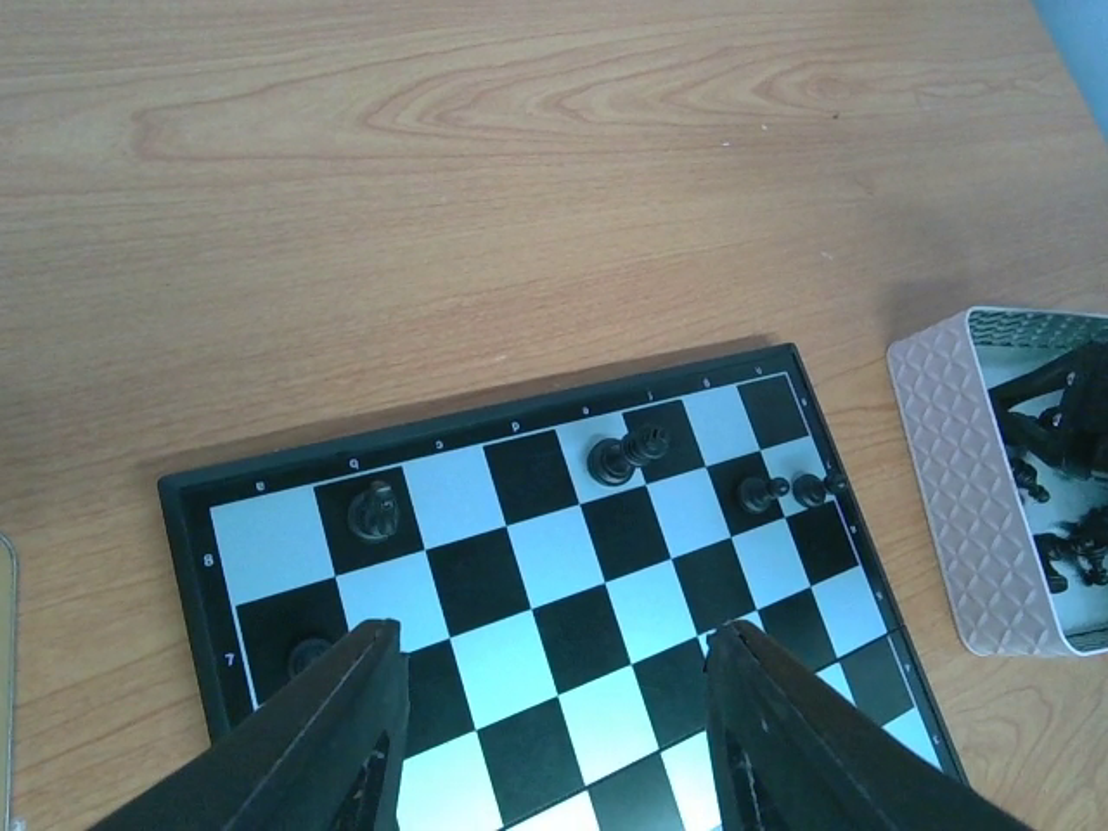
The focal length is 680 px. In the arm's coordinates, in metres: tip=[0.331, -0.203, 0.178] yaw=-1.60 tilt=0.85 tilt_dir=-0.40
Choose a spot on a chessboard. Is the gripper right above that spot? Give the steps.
Chessboard: pixel (556, 596)
Spot straight below the gripper: (382, 662)
Gap right in the image: about 0.059 m
Gap up in the image: about 0.024 m
Image right, in the arm's axes = (cos(yaw), sin(yaw)) = (cos(-1.60), sin(-1.60)) = (-0.029, -1.000)
Image up, in the arm's axes = (-sin(yaw), cos(yaw)) = (1.000, -0.029)
Move = gap right * image right + gap up * image up = 0.059 * (-0.029, -1.000) + 0.024 * (1.000, -0.029) = (0.022, -0.060) m
Target = tip + move = (0.331, -0.203) + (0.022, -0.060) = (0.353, -0.263) m
Length of the move = sqrt(0.022^2 + (-0.060)^2) = 0.064 m
Lined up (within 0.02 m)? 0.064 >= 0.02, so no
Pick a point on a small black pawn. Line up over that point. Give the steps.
Small black pawn: pixel (613, 457)
Spot straight below the gripper: (382, 662)
Gap right in the image: about 0.078 m
Gap up in the image: about 0.075 m
Image right, in the arm's axes = (cos(yaw), sin(yaw)) = (cos(-1.60), sin(-1.60)) = (-0.029, -1.000)
Image up, in the arm's axes = (-sin(yaw), cos(yaw)) = (1.000, -0.029)
Move = gap right * image right + gap up * image up = 0.078 * (-0.029, -1.000) + 0.075 * (1.000, -0.029) = (0.073, -0.080) m
Target = tip + move = (0.331, -0.203) + (0.073, -0.080) = (0.404, -0.283) m
Length of the move = sqrt(0.073^2 + (-0.080)^2) = 0.108 m
Lined up before moving (within 0.02 m)? 0.108 >= 0.02, so no
